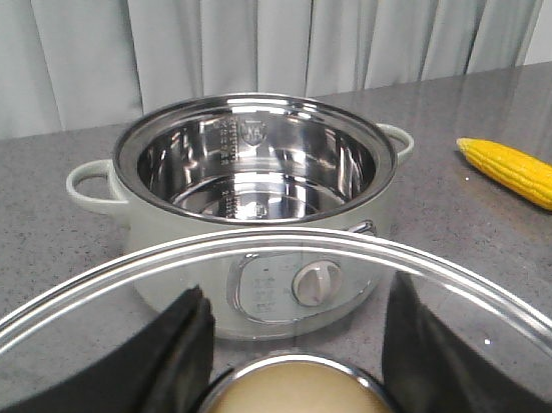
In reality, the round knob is 1.5 inches wide.
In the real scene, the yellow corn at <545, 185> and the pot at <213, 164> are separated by 15.3 inches, point to point.
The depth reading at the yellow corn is 23.1 inches.
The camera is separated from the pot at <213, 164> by 20.3 inches.
